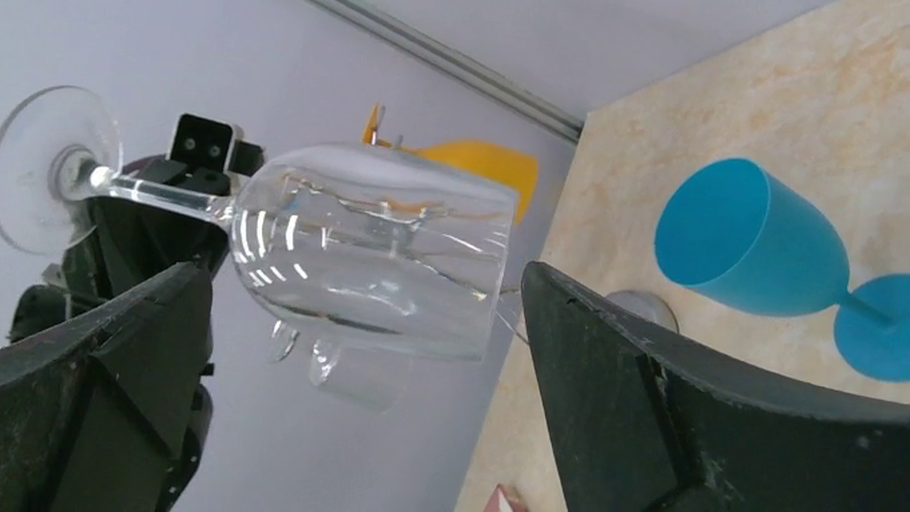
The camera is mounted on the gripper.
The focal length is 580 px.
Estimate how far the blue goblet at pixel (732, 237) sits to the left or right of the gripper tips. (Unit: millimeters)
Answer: Probably 238 millimeters right.
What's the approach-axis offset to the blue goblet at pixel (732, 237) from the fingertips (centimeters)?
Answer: It's 14 centimeters.
